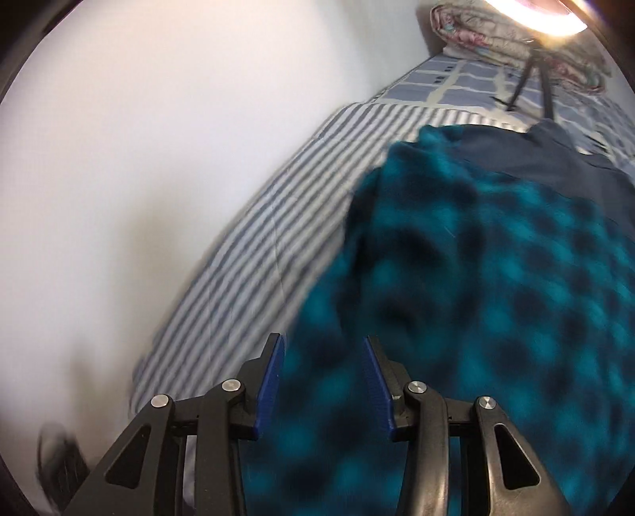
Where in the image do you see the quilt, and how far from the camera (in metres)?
[258,246], 0.288 metres

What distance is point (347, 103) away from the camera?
1.425 ft

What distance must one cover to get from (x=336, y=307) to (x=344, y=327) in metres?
0.02

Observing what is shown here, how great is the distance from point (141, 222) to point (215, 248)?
118 mm

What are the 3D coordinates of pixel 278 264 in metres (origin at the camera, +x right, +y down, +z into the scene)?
(-0.042, -0.008, 0.263)

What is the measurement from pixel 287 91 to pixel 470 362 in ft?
1.49

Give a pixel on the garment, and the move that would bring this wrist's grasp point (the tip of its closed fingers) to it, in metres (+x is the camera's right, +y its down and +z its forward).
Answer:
[495, 298], offset (0.121, -0.019, 0.005)

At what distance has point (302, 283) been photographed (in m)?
0.24

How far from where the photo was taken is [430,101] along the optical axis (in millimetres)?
340

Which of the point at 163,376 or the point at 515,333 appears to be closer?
the point at 515,333

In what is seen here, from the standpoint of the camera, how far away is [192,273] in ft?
1.13

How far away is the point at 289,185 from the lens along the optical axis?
0.32m

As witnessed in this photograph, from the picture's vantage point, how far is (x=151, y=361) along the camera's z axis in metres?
0.27

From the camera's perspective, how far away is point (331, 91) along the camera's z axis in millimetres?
398

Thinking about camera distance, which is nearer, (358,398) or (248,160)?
(358,398)

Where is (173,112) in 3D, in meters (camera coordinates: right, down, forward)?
(-0.192, -0.214, 0.232)

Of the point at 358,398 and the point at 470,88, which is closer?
the point at 358,398

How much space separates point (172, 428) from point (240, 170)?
1.208ft

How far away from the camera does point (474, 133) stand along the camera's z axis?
224 mm

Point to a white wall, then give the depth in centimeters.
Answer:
(118, 178), 21.8 centimeters
